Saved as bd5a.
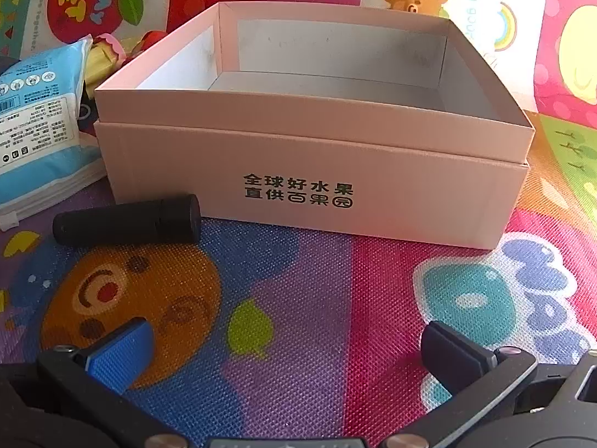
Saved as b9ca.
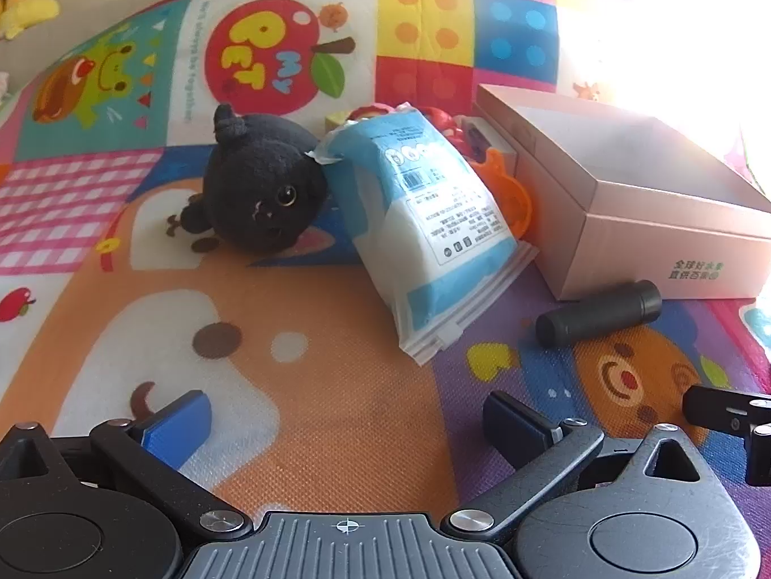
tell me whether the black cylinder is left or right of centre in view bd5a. left
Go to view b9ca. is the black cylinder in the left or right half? right
